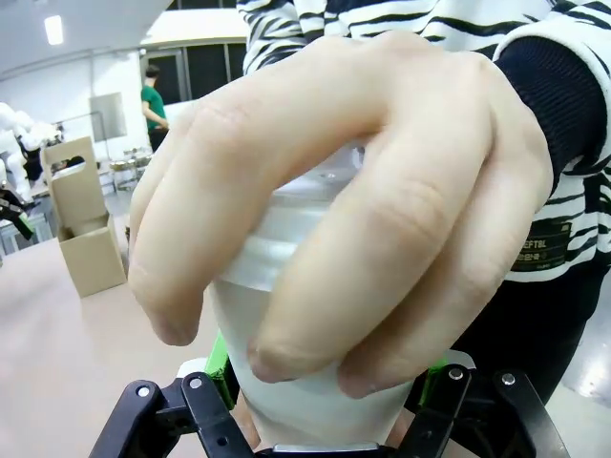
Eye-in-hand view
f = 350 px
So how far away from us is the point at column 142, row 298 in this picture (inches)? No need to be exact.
3 in.
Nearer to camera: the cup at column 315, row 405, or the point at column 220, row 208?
The point at column 220, row 208.
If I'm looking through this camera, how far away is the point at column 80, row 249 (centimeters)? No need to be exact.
42 cm.
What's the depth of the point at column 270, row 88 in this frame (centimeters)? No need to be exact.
6 cm.
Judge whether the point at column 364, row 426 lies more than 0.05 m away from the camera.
Yes.
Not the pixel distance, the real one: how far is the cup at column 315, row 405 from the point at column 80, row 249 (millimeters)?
458 mm.
